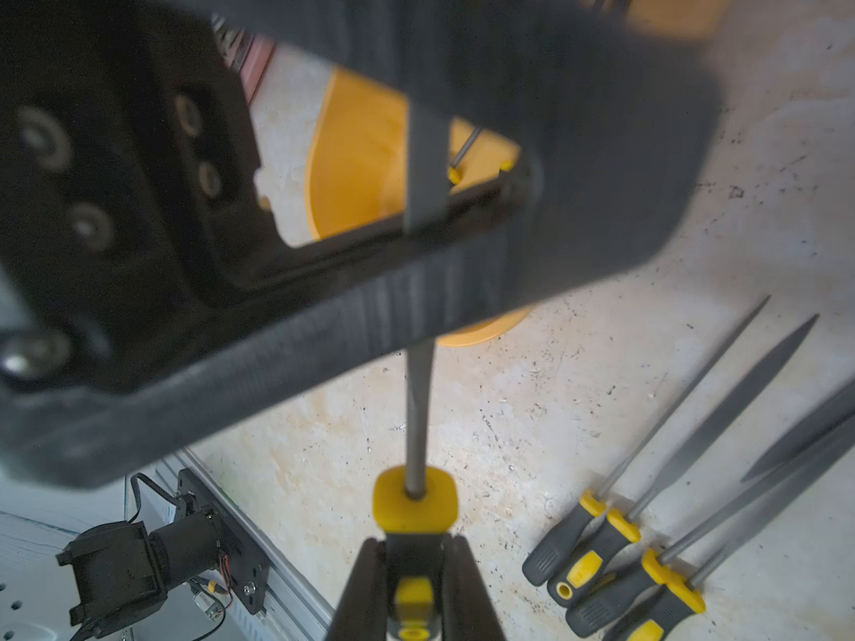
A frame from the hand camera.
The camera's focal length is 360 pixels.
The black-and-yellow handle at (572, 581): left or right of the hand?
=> To bring the tool in line with the black-and-yellow handle at (572, 581), nudge it right.
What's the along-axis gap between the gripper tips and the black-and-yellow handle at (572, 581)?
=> The forward offset of the black-and-yellow handle at (572, 581) from the gripper's fingertips along the gripper's axis is 5.6 centimeters.
